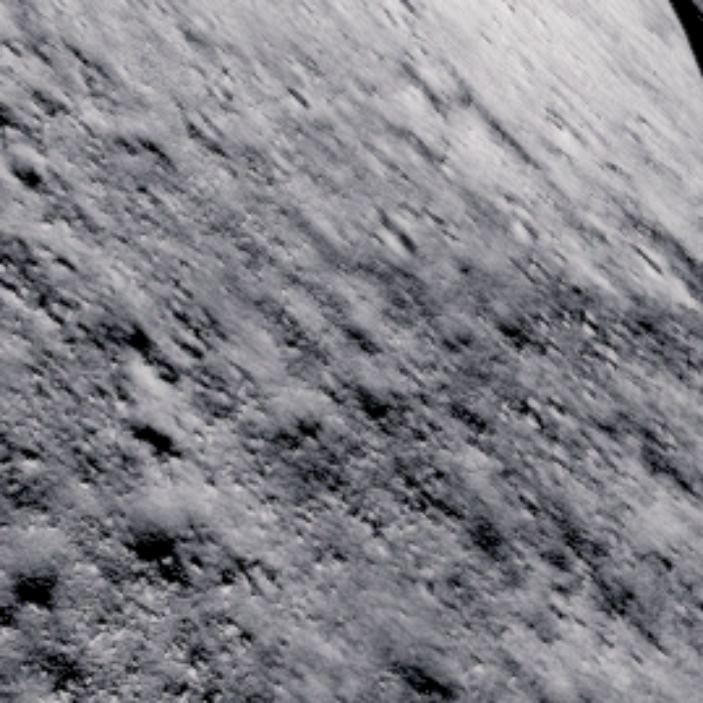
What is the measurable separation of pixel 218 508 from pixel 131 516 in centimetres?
109

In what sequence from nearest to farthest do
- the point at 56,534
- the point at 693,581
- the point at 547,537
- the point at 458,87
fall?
the point at 56,534, the point at 547,537, the point at 693,581, the point at 458,87

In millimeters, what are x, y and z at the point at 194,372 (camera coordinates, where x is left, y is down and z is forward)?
(1798, 194, 9505)

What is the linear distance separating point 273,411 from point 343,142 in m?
5.81

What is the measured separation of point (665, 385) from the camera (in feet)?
58.7

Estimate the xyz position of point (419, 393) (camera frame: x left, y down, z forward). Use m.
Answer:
(-0.89, 0.49, 12.48)

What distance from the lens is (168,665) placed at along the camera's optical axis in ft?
25.7

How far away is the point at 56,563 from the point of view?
24.0 feet

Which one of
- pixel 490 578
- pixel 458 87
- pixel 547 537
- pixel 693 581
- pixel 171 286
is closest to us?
pixel 171 286

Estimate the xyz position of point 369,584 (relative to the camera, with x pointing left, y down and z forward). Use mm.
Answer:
(-117, 2474, 10170)

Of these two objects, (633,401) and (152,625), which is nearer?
(152,625)

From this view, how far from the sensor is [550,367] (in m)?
15.3

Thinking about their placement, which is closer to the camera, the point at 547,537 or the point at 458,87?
the point at 547,537

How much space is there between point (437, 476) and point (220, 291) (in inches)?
154

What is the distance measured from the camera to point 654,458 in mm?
16259

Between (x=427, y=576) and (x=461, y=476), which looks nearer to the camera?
(x=427, y=576)

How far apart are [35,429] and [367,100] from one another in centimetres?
982

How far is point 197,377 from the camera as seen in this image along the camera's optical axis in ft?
31.2

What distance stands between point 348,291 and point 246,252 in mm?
1884

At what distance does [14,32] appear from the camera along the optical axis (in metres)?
9.43

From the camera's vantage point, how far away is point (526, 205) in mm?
17596

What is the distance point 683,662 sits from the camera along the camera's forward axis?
45.4ft

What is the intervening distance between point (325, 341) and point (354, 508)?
221cm
